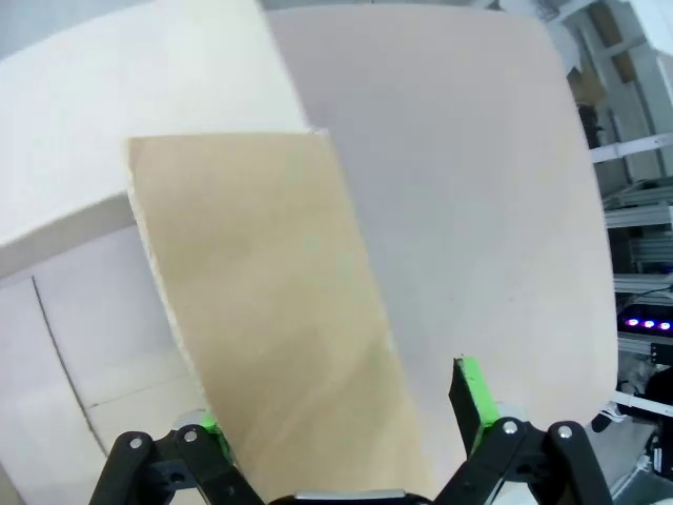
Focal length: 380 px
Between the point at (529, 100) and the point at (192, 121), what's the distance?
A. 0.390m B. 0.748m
A.
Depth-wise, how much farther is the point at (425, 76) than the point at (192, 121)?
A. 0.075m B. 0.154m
B.
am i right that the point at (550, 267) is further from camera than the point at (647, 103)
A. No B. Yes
A.
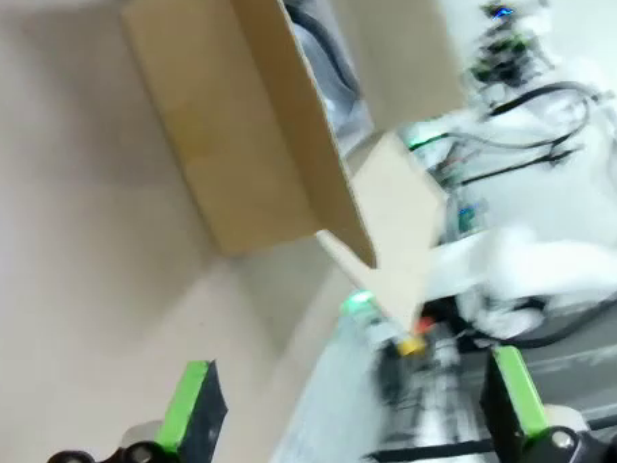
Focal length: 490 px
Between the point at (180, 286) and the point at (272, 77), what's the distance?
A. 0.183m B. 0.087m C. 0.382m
A.
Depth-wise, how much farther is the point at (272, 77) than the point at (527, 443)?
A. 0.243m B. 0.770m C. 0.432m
A.
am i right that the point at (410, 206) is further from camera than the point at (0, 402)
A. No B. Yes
B.
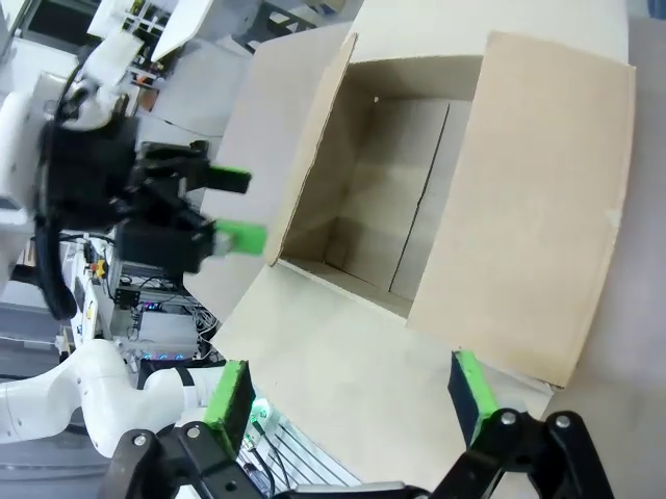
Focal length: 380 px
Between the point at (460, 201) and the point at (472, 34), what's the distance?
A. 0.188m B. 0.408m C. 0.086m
A.
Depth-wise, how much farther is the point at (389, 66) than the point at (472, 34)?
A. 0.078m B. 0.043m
A.
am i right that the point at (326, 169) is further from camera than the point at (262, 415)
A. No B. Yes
A.
